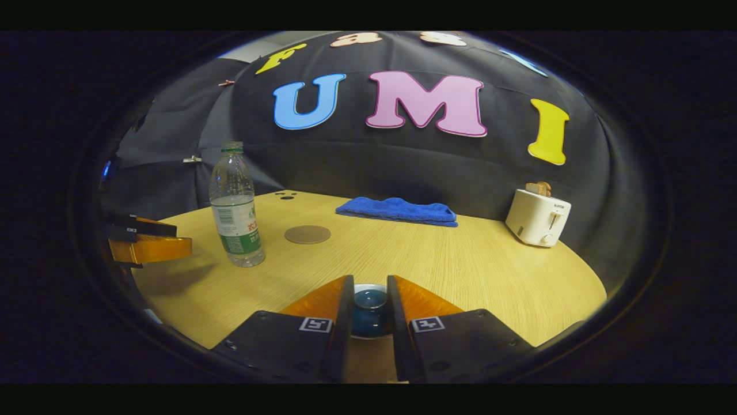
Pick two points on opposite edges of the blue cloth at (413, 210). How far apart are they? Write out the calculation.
Actual size ≈ 33.4 cm
Edge pixels: (345, 203), (455, 215)
Size in pixels = √((455 − 345)² + (215 − 203)²) = 111 px
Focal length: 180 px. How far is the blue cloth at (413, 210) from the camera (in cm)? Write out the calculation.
Distance = focal length × actual size / size in pixels = 180 × 33.4 / 111 = 54.2 cm
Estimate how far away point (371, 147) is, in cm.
58.8
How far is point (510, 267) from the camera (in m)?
0.260
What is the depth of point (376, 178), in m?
0.636
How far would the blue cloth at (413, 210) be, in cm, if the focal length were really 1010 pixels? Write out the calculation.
Distance = focal length × actual size / size in pixels = 1010 × 33.4 / 111 = 303.9 cm
